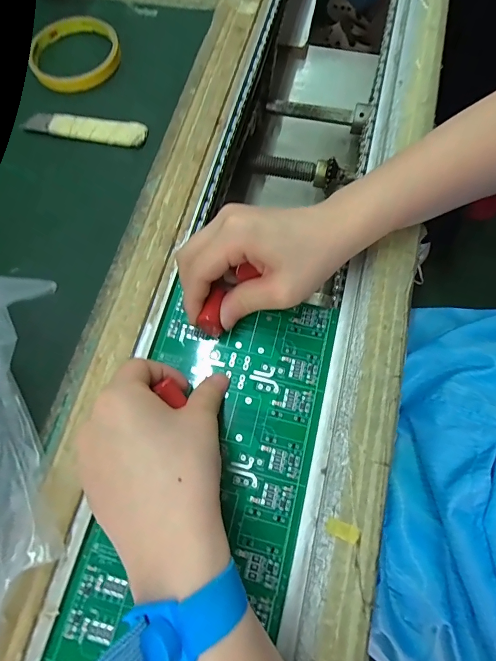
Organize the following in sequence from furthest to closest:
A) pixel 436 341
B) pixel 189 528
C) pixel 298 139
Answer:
pixel 298 139 → pixel 436 341 → pixel 189 528

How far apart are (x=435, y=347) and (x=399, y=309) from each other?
0.164 metres

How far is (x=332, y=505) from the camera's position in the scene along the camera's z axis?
0.747 feet

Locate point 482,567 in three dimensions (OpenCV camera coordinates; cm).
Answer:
(18.3, 18.6, 29.4)

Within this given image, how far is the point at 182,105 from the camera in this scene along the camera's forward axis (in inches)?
13.04

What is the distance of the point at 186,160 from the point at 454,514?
36.1 cm

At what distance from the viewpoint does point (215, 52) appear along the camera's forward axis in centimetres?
35.2

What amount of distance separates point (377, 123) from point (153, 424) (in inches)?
12.25

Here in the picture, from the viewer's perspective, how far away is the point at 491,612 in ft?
0.952

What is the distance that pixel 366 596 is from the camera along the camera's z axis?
21.2cm

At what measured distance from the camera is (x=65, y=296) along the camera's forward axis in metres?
0.423

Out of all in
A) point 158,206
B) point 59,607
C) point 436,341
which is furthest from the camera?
point 436,341

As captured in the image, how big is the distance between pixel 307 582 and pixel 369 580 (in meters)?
0.035

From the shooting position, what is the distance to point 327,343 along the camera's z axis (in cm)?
27.3

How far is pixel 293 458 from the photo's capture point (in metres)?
0.247

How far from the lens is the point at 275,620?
21.6cm

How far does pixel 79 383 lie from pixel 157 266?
0.327 feet

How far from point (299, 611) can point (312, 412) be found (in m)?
0.112

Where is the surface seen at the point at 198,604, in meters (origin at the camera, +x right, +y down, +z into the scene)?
(-0.020, 0.111, 0.152)

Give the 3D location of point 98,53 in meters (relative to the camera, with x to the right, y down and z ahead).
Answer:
(-0.147, -0.274, 0.372)

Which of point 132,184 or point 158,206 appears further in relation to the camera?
point 132,184

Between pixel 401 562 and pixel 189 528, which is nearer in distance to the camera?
pixel 189 528

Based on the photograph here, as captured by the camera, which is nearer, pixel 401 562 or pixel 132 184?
pixel 401 562
